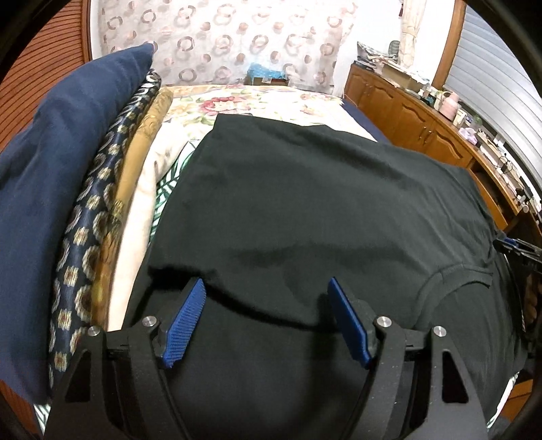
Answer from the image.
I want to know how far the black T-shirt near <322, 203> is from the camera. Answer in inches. 6.5
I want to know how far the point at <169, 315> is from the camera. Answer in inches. 3.0
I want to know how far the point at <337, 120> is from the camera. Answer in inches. 35.8
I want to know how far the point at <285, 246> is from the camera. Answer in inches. 5.5
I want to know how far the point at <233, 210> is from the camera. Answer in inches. 5.8
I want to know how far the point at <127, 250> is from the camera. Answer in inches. 4.3
